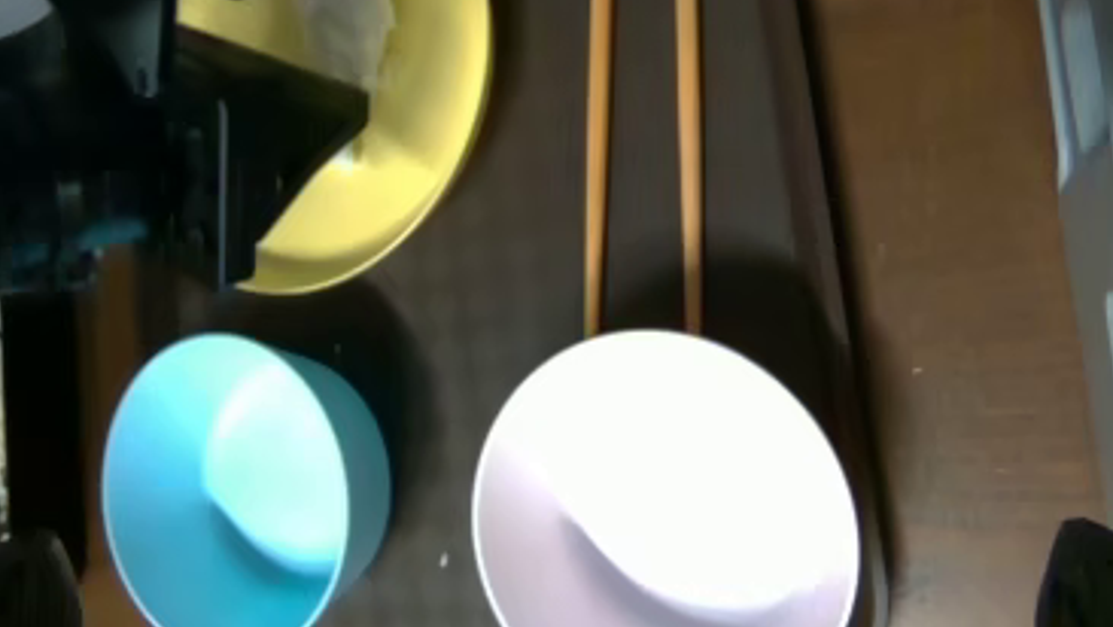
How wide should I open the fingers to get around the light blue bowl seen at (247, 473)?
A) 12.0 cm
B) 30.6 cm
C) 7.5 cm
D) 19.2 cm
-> A) 12.0 cm
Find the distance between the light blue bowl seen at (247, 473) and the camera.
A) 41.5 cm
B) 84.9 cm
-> A) 41.5 cm
